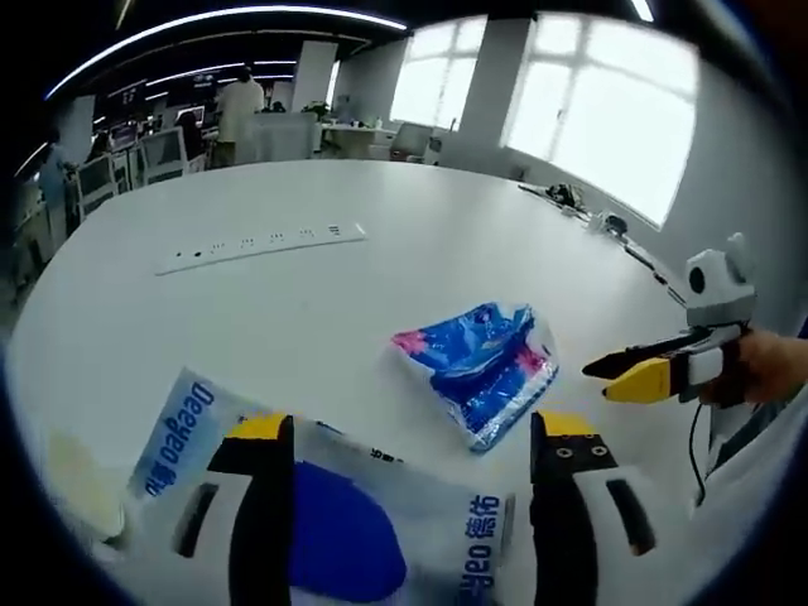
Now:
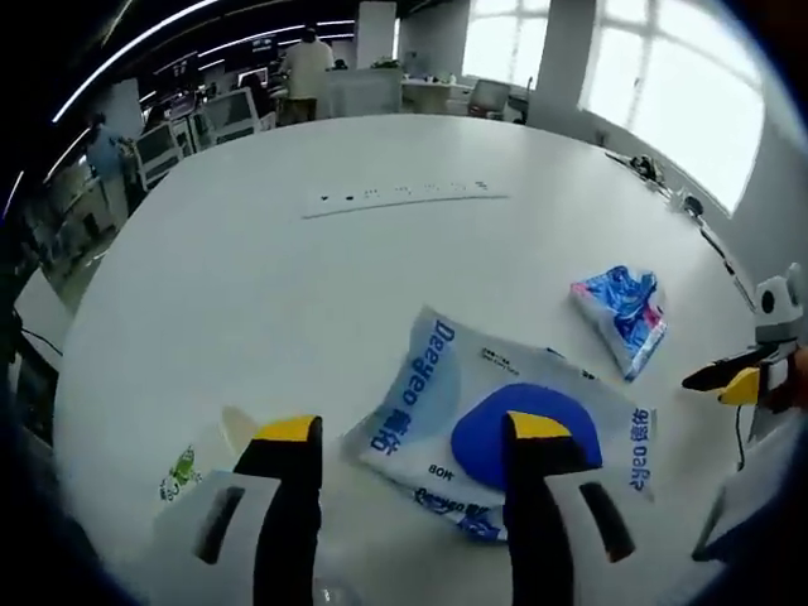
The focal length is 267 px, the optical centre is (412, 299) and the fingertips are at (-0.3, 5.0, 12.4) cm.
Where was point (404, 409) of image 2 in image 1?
[167, 464]
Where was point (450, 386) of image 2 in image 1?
[209, 450]
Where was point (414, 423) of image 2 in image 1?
[179, 480]
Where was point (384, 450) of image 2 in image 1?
[156, 496]
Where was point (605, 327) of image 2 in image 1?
[425, 389]
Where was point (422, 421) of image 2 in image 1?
[182, 479]
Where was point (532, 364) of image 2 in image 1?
[303, 439]
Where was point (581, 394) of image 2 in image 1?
[372, 480]
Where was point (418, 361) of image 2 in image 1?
[171, 421]
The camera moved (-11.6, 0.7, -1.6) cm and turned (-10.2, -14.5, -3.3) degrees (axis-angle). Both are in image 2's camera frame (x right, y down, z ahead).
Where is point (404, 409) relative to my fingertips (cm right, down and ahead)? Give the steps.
Match in image 1: (167, 464)
Lens distortion: too large to triangulate
Depth ≈ 14.3 cm
Right of the camera ≈ -0.4 cm
Down from the camera ≈ 6.2 cm
Offset = (right, down, depth) − fingertips = (-0.4, 6.2, 14.3) − (-0.3, 5.0, 12.4) = (-0.1, 1.2, 1.9) cm
Between the fingers? no
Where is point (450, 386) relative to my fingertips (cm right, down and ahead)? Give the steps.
Match in image 1: (209, 450)
Lens distortion: too large to triangulate
Depth ≈ 15.6 cm
Right of the camera ≈ 2.3 cm
Down from the camera ≈ 5.3 cm
Offset = (right, down, depth) − fingertips = (2.3, 5.3, 15.6) − (-0.3, 5.0, 12.4) = (2.6, 0.3, 3.2) cm
Between the fingers? no
